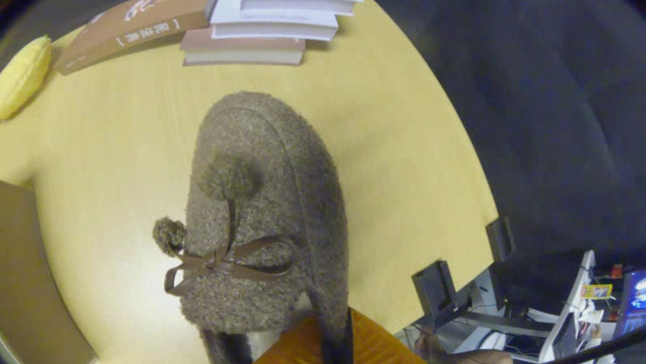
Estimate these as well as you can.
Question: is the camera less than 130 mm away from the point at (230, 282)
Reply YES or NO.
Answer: YES

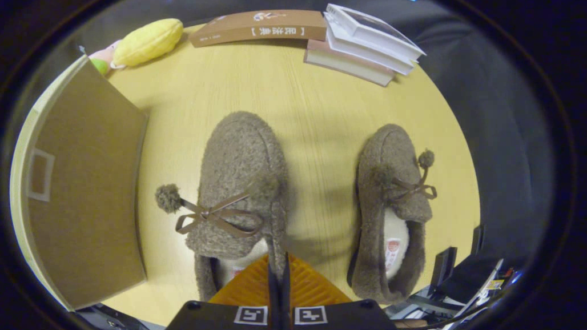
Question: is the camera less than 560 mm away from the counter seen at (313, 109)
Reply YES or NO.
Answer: YES

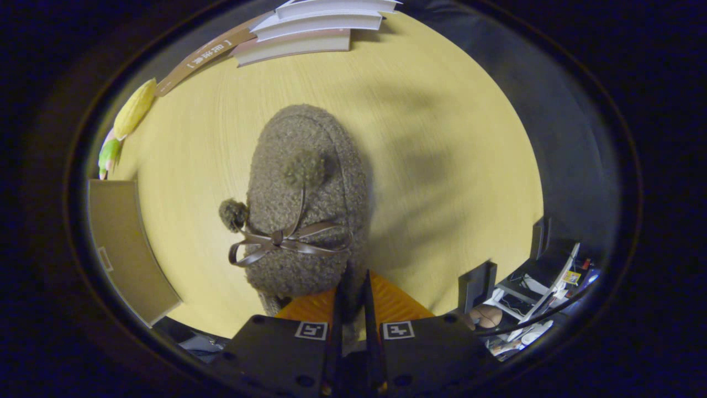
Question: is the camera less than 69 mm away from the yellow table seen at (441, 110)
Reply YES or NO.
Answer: NO

